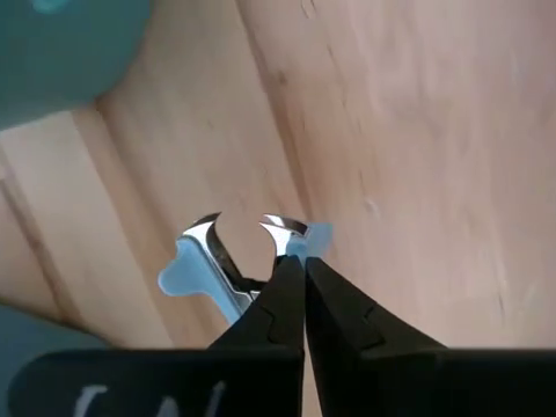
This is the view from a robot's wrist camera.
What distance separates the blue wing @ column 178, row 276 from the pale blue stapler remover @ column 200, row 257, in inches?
0.5 inches
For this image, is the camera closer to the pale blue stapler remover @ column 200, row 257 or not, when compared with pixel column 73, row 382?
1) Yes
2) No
2) No
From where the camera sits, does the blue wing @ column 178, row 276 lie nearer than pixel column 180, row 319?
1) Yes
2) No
1) Yes
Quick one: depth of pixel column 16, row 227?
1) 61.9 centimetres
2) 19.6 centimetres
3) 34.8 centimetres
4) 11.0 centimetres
2) 19.6 centimetres
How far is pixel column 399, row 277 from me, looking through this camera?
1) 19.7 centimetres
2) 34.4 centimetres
1) 19.7 centimetres
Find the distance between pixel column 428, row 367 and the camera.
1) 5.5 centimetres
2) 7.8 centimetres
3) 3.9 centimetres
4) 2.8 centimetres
3) 3.9 centimetres
